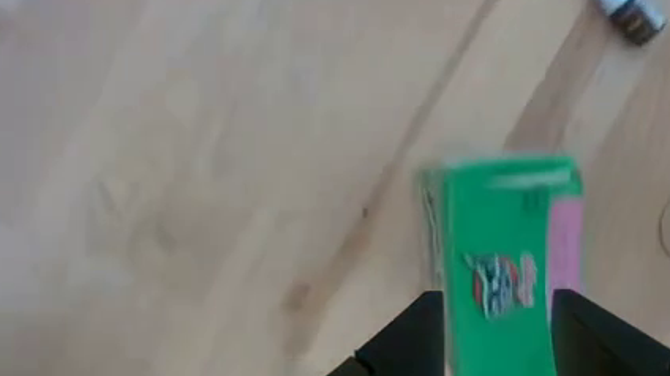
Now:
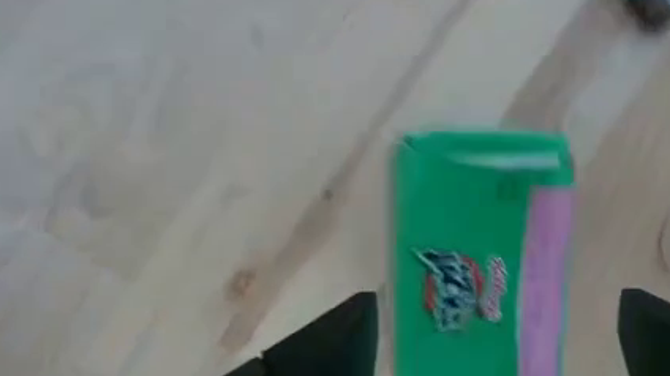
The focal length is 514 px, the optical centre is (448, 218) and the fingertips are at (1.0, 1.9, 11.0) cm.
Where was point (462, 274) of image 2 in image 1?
[501, 272]
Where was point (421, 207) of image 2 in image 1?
[464, 223]
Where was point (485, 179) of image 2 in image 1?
[513, 196]
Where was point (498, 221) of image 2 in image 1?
[525, 228]
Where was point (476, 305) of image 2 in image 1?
[514, 296]
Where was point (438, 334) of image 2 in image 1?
[486, 320]
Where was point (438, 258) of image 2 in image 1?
[482, 262]
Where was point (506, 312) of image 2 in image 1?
[538, 299]
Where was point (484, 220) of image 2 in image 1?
[514, 228]
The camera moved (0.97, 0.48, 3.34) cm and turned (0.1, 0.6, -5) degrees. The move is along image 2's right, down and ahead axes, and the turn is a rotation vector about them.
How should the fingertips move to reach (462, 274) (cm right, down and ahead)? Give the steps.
Same point in image 1: (501, 272)
Lens distortion: small
Corrected for the turn = (501, 272) rotated by (-0.1, -0.6, 5) degrees = (491, 277)
Disparity in x = 491 - 462 = 29 px
Pixels from centre = 491 - 448 = 43 px
Depth = (focal length · move right - pixels from centre · move ahead) / disparity = (514 · 0.97 - 43 · 3.34) / 29 = (498.58 - 143.62) / 29 = 354.96 / 29 = 12.2 cm
Right of the camera = (x - centre x) · depth / focal length = (462 - 448) · 12.2 / 514 = 0.3 cm
Down from the camera = (y - centre y) · depth / focal length = (274 - 218) · 12.2 / 514 = 1.3 cm
Offset = (right, down, depth) - fingertips = (0.3, 1.3, 12.2) - (1.0, 1.9, 11.0) = (-0.7, -0.6, 1.2) cm
Would closing now pinch that exact spot? maybe
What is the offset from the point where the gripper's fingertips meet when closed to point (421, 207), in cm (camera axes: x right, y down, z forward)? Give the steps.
Same point in image 1: (464, 223)
Lens distortion: small
Corrected for the turn = (464, 223) rotated by (-0.1, -0.6, 5) degrees = (458, 225)
Disparity in x = 458 - 421 = 37 px
Pixels from centre = 458 - 448 = 10 px
Depth = (focal length · move right - pixels from centre · move ahead) / disparity = (514 · 0.97 - 10 · 3.34) / 37 = (498.58 - 33.4) / 37 = 465.18 / 37 = 12.6 cm
Right of the camera = (x - centre x) · depth / focal length = (421 - 448) · 12.6 / 514 = -0.7 cm
Down from the camera = (y - centre y) · depth / focal length = (207 - 218) · 12.6 / 514 = -0.3 cm
Offset = (right, down, depth) - fingertips = (-0.7, -0.3, 12.6) - (1.0, 1.9, 11.0) = (-1.7, -2.2, 1.6) cm
Would closing now pinch that exact spot? no
